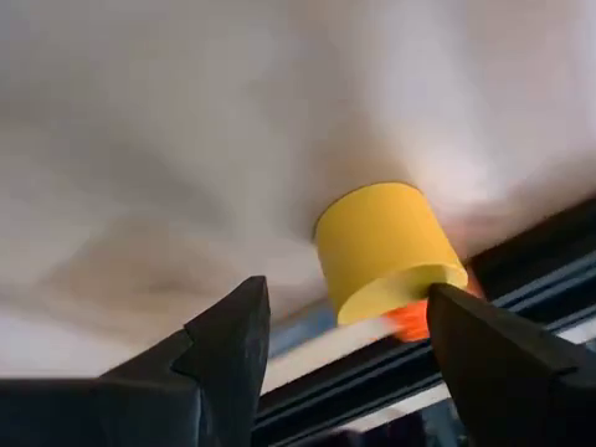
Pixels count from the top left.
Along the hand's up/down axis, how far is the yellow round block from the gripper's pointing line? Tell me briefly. Approximately 0.6 inches up.
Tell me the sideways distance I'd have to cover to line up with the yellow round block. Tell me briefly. Roughly 0.3 inches to the right.
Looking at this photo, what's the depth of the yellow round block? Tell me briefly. About 3.9 inches from the camera.
